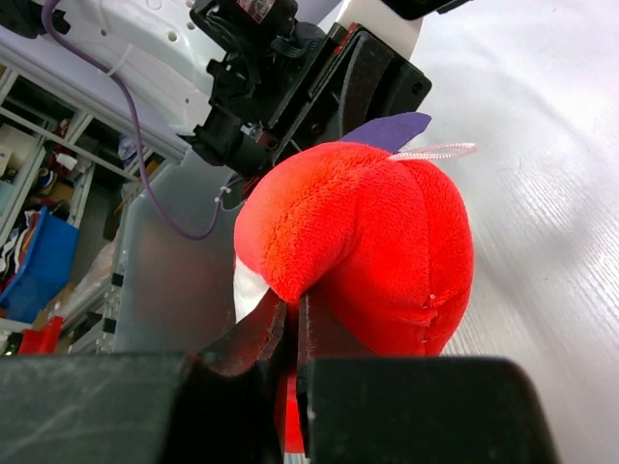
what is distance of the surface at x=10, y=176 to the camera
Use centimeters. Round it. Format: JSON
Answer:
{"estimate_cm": 214}
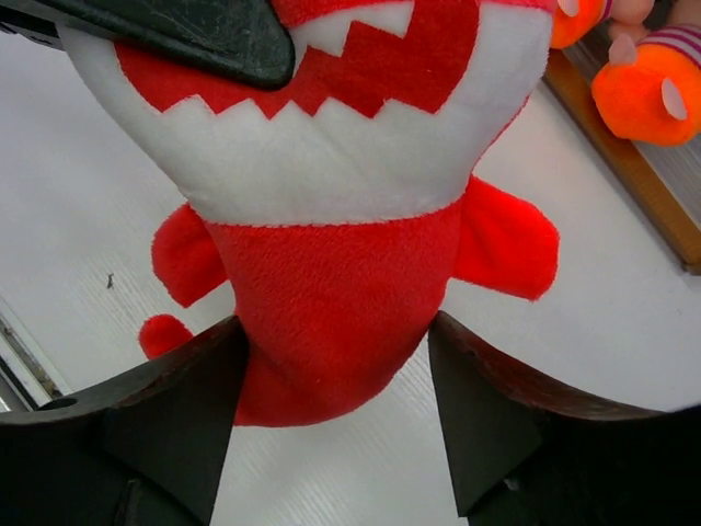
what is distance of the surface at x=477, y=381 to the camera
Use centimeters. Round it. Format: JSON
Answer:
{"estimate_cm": 9}
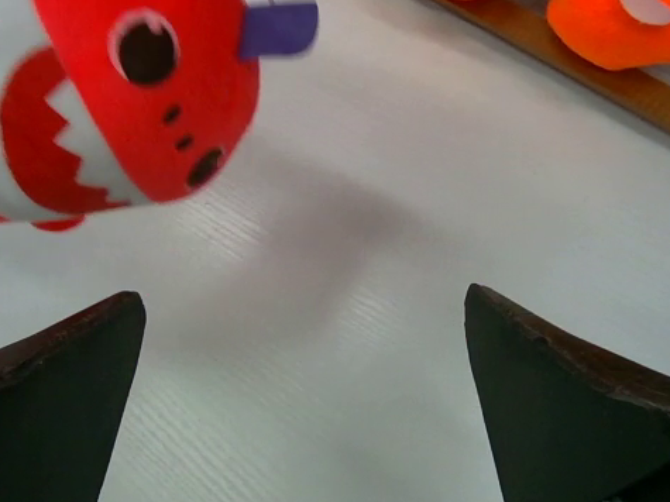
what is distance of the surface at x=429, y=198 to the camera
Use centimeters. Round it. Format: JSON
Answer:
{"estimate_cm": 35}
